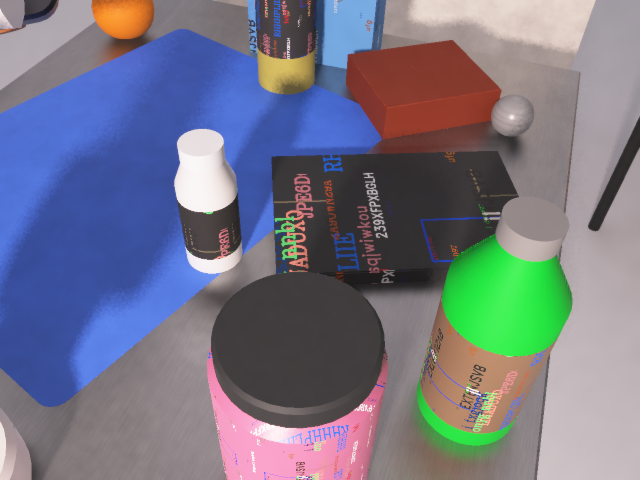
Input: Range to the book at (385,212)?
(a) 49.4 centimeters (b) 232.9 centimeters (c) 22.7 centimeters (d) 107.2 centimeters
Output: (a) 49.4 centimeters
Input: Distance of the bottle at (496,324) from the lens?
(a) 29.2 centimeters (b) 98.6 centimeters (c) 53.7 centimeters (d) 181.1 centimeters
Output: (a) 29.2 centimeters
Input: Which sits closer to the camera, the jar at (297,379) or the box at (420,88), in this frame?
(a) the jar (b) the box
Output: (a) the jar
Input: Between point (585,444) and point (418,384), what's closest to the camera?
(a) point (418,384) (b) point (585,444)
Output: (a) point (418,384)
Input: Could you estimate how far point (347,199) is from the camera?
(a) 50.4 centimeters (b) 100.8 centimeters
Output: (a) 50.4 centimeters
Input: closest to cam between point (543,326) and point (244,209)?
(a) point (244,209) (b) point (543,326)
Output: (b) point (543,326)
Input: What is the depth value of point (310,292)?
(a) 13.5 centimeters (b) 6.3 centimeters (c) 28.8 centimeters (d) 3.0 centimeters
Output: (c) 28.8 centimeters
Input: Work out how far point (520,459) is from the camera's viewpoint.
(a) 19.3 centimeters (b) 36.4 centimeters
Output: (b) 36.4 centimeters
